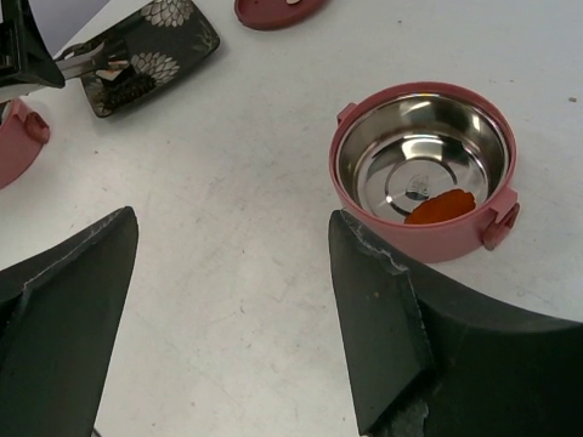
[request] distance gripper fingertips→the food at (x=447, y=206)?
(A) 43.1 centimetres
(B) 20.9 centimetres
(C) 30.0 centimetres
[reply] C
